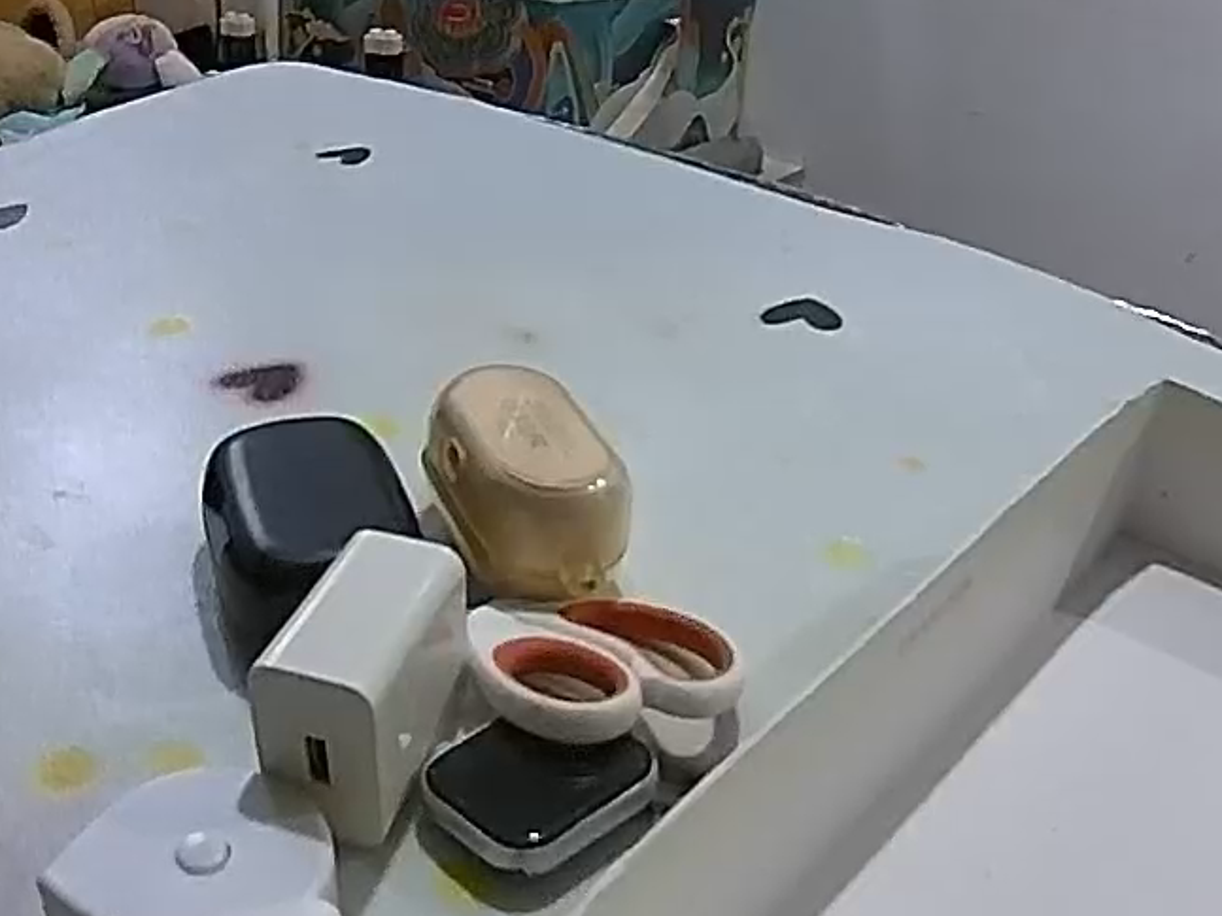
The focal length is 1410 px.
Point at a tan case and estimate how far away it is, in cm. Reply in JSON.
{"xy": [522, 478], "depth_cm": 33.4}
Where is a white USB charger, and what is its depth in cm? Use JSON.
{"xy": [350, 688], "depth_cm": 26.4}
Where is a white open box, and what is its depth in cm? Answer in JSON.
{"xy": [998, 556], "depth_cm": 31.8}
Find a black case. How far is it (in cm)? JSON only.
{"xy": [293, 507], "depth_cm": 33.5}
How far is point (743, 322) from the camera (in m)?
0.50
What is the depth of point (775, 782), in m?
0.26
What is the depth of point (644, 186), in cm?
60.6
